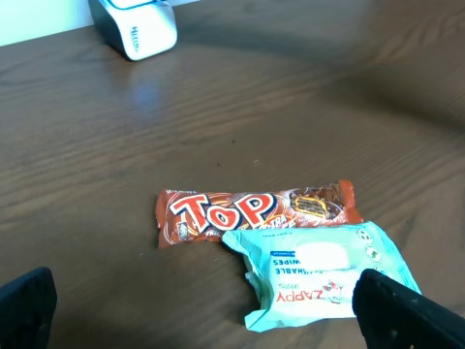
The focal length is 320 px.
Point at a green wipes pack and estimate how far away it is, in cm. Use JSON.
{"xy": [307, 262], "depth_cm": 21.0}
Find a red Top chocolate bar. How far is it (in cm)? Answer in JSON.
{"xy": [195, 214], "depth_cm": 25.7}
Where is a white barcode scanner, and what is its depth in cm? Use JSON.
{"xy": [137, 27], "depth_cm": 41.5}
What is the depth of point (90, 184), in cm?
29.4
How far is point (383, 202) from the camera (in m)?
0.289
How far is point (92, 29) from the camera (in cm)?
51.2
